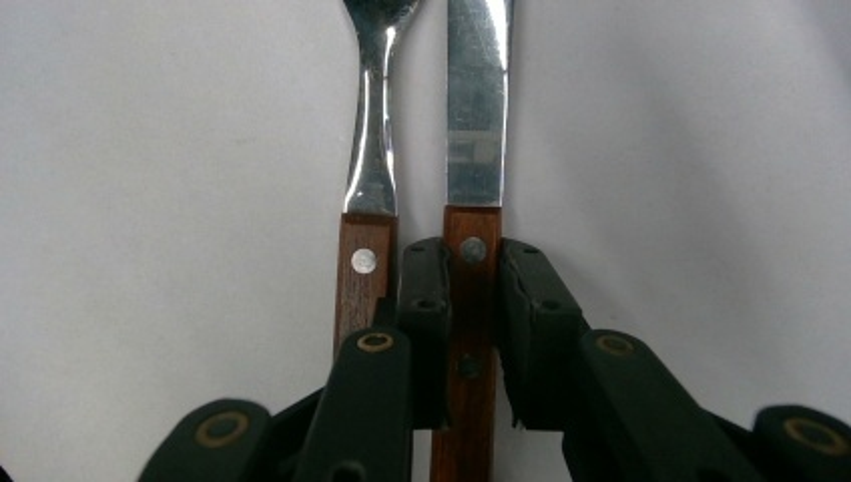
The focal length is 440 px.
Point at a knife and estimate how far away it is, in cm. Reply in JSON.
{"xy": [474, 51], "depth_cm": 9.9}
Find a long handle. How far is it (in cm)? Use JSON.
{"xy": [462, 444], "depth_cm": 8.9}
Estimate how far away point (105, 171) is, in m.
0.108
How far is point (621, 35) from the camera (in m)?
0.100
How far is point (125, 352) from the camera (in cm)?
11.3
